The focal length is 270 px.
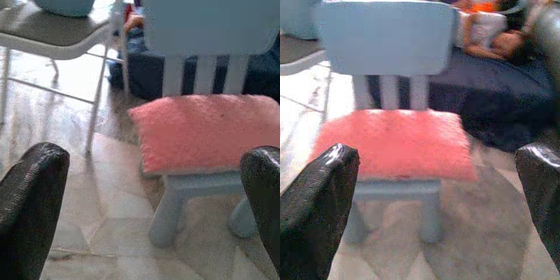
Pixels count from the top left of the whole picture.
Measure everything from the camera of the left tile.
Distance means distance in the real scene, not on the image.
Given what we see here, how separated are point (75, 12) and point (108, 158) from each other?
0.53 metres

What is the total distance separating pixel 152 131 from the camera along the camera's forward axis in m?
0.63

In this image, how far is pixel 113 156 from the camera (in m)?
1.04

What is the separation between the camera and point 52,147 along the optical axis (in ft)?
0.31

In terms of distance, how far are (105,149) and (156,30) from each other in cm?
53.9

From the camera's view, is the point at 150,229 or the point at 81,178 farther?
the point at 81,178

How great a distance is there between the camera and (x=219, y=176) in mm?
622

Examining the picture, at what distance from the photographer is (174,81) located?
0.73 m

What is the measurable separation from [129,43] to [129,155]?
0.50 m

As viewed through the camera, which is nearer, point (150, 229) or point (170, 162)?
point (170, 162)

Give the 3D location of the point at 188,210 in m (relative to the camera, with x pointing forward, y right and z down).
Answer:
(0.902, 0.160, 0.233)

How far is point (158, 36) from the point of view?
0.65 metres

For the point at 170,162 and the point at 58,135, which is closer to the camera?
the point at 170,162

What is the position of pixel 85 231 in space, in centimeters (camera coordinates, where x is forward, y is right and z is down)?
(83.3, -16.9, 28.2)

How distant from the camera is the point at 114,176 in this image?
977 mm

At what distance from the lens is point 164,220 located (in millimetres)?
751

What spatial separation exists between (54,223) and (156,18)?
0.62 metres
